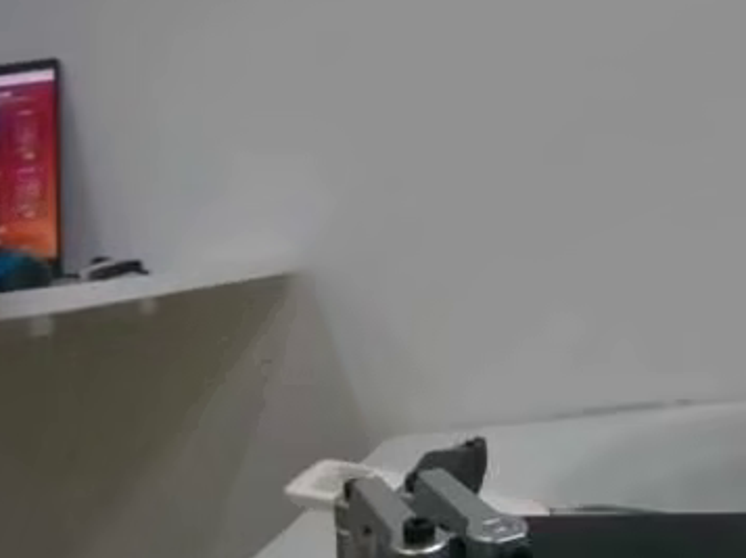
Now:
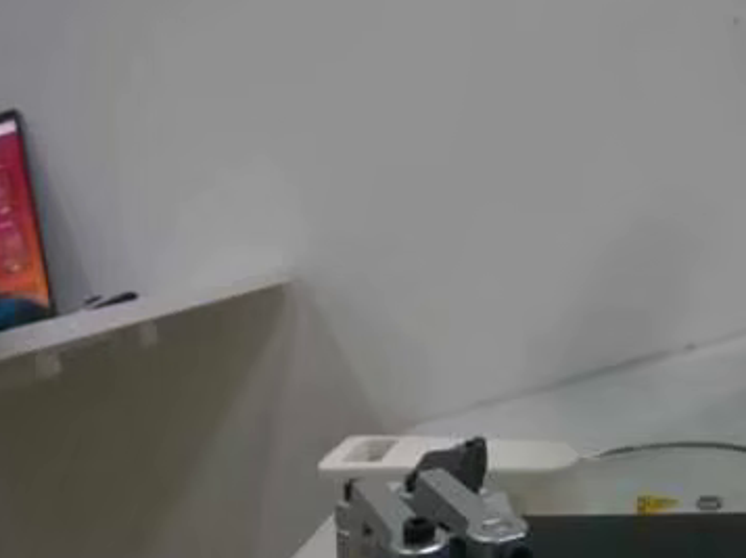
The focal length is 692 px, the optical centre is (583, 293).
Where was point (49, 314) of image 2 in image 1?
[50, 275]
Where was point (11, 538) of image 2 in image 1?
out of view
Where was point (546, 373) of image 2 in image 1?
[536, 404]
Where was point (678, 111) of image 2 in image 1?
[709, 166]
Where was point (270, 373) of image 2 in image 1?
[262, 358]
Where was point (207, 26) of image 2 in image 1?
[257, 7]
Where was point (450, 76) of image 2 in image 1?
[488, 95]
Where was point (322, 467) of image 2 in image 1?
[289, 490]
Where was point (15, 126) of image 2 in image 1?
[53, 75]
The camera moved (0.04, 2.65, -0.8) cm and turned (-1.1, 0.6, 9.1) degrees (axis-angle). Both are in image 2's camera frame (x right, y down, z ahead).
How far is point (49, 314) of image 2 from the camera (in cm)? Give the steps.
Same point in image 1: (50, 275)
Lens distortion: too large to triangulate
Depth by eye ≈ 56.5 cm
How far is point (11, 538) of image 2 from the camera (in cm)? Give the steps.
Same point in image 1: out of view, so can't triangulate
Depth by eye ≈ 87.3 cm
